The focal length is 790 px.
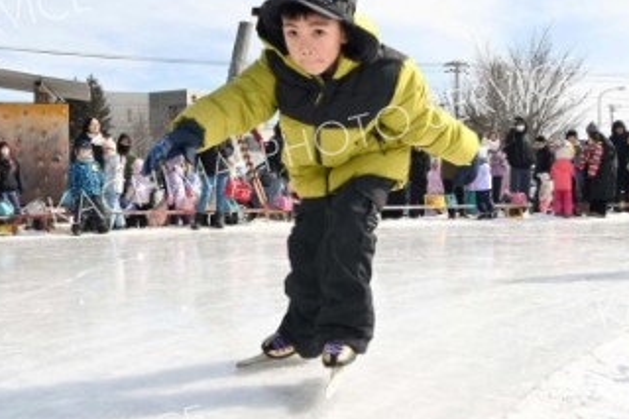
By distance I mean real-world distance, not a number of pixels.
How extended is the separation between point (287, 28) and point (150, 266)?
413cm

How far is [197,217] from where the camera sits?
11.8 metres

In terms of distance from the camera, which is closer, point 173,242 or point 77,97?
point 173,242

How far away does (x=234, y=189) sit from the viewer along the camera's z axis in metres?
13.0

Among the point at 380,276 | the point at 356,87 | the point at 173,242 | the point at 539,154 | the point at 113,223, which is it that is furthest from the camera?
the point at 539,154

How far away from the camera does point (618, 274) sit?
5692 mm

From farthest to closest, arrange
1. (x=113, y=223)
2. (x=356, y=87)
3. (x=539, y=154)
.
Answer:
1. (x=539, y=154)
2. (x=113, y=223)
3. (x=356, y=87)

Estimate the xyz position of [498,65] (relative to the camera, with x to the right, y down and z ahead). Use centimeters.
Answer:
(884, -690, 3768)

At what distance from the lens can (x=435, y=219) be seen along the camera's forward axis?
13.3 meters

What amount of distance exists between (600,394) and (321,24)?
61.7 inches

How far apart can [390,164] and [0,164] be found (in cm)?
961

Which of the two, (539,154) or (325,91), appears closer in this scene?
(325,91)

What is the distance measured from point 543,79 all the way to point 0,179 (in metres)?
30.1

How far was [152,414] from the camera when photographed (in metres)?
2.48

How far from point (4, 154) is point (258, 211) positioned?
3969 millimetres

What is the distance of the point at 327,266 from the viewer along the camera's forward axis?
275 centimetres

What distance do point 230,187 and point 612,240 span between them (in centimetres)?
600

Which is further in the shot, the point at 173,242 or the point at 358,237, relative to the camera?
the point at 173,242

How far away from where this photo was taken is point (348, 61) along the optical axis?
2.71 m

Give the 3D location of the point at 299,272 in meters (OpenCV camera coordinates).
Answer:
(-0.05, 0.23, 3.00)

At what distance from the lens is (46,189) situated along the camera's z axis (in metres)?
12.9

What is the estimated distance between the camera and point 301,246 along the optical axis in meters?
3.00

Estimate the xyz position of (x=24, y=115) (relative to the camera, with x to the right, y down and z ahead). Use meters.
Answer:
(-4.65, -1.52, 12.75)
